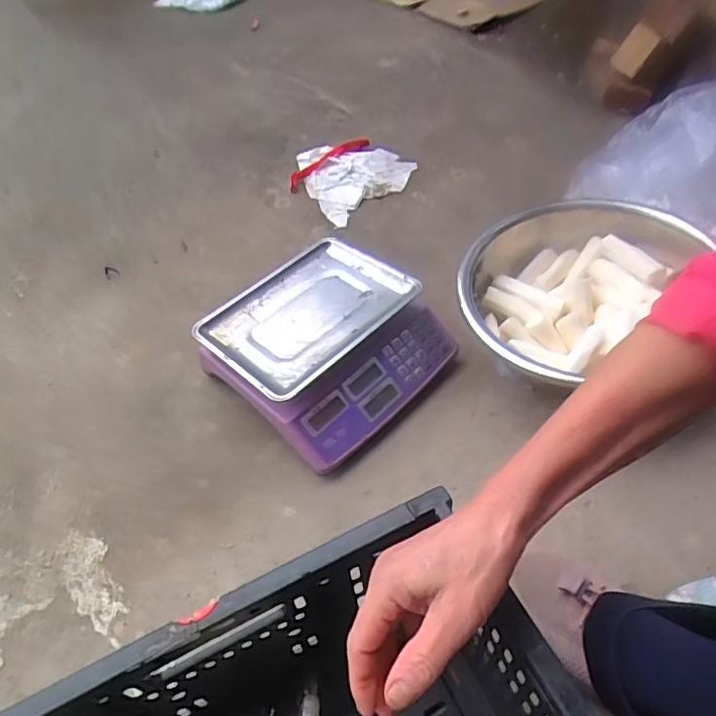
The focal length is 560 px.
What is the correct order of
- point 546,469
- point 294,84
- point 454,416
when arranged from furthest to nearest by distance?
1. point 294,84
2. point 454,416
3. point 546,469

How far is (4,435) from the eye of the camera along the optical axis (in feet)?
2.647

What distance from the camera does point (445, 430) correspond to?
747 millimetres

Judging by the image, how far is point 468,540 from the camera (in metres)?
0.315

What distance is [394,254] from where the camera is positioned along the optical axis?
92.1cm

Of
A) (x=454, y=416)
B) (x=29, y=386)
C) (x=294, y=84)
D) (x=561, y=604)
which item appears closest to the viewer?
(x=561, y=604)

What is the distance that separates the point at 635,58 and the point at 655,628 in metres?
1.604

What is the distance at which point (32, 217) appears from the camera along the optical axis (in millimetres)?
1169

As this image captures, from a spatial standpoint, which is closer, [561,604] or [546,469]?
[546,469]

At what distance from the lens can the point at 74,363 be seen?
0.891m

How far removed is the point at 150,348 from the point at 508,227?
1.999 feet

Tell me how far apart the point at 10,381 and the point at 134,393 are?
0.699 ft

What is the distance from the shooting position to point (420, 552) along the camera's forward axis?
0.324 m

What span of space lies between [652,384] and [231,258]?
0.902 metres

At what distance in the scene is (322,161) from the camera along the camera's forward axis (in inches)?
50.55

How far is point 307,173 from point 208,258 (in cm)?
35.3

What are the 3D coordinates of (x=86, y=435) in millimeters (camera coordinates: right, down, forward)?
(-382, 109, 790)

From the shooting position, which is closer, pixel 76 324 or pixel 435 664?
pixel 435 664

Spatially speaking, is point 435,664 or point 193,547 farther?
point 193,547

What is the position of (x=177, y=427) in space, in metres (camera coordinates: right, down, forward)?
(-0.254, 0.098, 0.790)

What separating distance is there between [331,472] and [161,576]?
0.754ft

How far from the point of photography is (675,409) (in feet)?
1.124

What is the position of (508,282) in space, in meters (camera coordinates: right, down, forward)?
(0.239, -0.120, 0.893)
